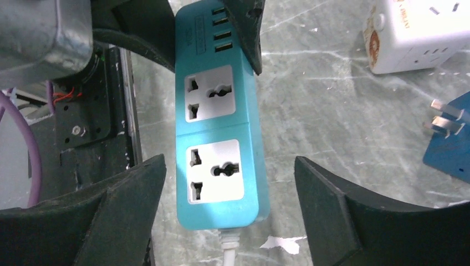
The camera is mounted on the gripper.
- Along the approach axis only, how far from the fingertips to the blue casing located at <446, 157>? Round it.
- 2 cm or so.
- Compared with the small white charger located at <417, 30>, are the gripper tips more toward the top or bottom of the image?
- The gripper tips are closer to the bottom edge than the small white charger located at <417, 30>.
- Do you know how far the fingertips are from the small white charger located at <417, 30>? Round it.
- It's 17 cm.
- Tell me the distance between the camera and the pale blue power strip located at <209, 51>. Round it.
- 16 cm.
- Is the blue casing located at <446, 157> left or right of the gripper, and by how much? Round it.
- It's 16 cm to the right.
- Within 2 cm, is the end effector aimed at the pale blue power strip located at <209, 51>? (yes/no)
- no
